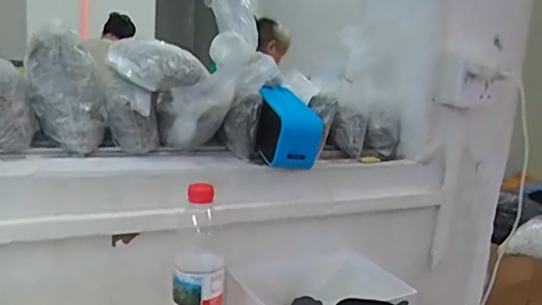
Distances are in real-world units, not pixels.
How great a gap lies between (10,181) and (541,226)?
1.50 meters

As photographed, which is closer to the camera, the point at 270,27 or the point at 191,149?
the point at 191,149

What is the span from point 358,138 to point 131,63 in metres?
0.39

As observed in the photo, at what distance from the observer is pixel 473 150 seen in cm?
94.4

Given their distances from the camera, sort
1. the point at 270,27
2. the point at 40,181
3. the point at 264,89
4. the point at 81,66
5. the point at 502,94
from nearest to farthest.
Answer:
the point at 40,181 → the point at 81,66 → the point at 264,89 → the point at 502,94 → the point at 270,27

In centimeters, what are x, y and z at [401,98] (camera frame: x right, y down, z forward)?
(22.9, -9.6, 91.1)

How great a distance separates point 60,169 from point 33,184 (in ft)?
0.12

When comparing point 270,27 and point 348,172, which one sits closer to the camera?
point 348,172

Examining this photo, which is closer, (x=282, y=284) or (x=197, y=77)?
(x=197, y=77)

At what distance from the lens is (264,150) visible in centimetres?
75.5

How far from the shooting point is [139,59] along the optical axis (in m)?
0.67

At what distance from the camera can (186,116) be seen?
700 mm

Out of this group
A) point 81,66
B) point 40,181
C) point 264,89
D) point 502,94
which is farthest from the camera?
point 502,94

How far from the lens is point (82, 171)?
63.3 centimetres

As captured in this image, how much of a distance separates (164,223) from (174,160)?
0.09 m

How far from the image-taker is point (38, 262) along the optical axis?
24.79 inches

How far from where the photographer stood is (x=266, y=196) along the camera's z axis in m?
0.75

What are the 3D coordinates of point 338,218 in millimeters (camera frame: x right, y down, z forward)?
(108, 105, 831)

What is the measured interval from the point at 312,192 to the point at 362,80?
304mm

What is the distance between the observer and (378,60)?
0.92m

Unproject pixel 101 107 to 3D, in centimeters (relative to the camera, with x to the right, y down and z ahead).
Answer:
(-22.6, -6.0, 69.0)

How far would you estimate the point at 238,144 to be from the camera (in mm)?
755

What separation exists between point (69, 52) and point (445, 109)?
1.918ft
